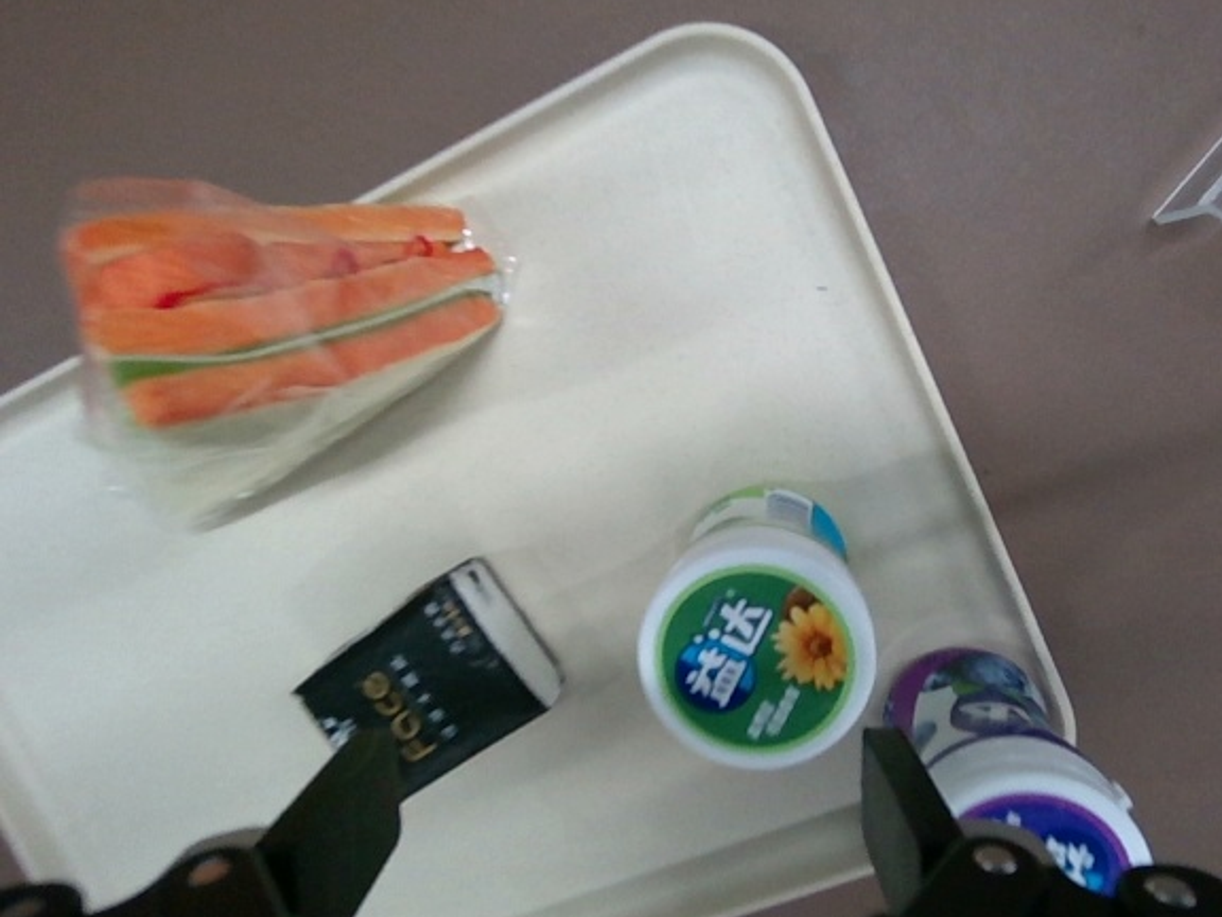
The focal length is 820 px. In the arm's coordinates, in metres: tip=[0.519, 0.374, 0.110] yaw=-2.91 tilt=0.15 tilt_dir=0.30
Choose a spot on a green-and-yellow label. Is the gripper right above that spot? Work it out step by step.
Green-and-yellow label: at (758, 646)
Spot straight below the gripper: (667, 672)
Gap right in the image ≈ 0.021 m
Gap up in the image ≈ 0.006 m
Image right, in the arm's axes = (cos(yaw), sin(yaw)) = (cos(-2.91), sin(-2.91)) = (-0.973, -0.230)
Image up, in the arm's axes = (-sin(yaw), cos(yaw)) = (0.230, -0.973)
Move = gap right * image right + gap up * image up = 0.021 * (-0.973, -0.230) + 0.006 * (0.230, -0.973) = (-0.019, -0.011) m
Target = tip + move = (0.519, 0.374) + (-0.019, -0.011) = (0.500, 0.363) m
Distance to move = sqrt((-0.019)^2 + (-0.011)^2) = 0.022 m
Lined up (within 0.02 m)? 0.022 >= 0.02, so no
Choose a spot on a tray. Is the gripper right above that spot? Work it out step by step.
Tray: at (637, 310)
Spot straight below the gripper: (667, 672)
Gap right in the image ≈ -0.023 m
Gap up in the image ≈ 0.085 m
Image right, in the arm's axes = (cos(yaw), sin(yaw)) = (cos(-2.91), sin(-2.91)) = (-0.973, -0.230)
Image up, in the arm's axes = (-sin(yaw), cos(yaw)) = (0.230, -0.973)
Move = gap right * image right + gap up * image up = -0.023 * (-0.973, -0.230) + 0.085 * (0.230, -0.973) = (0.042, -0.077) m
Target = tip + move = (0.519, 0.374) + (0.042, -0.077) = (0.561, 0.297) m
Distance to move = sqrt(0.042^2 + (-0.077)^2) = 0.088 m
Lined up (within 0.02 m)? 0.088 >= 0.02, so no
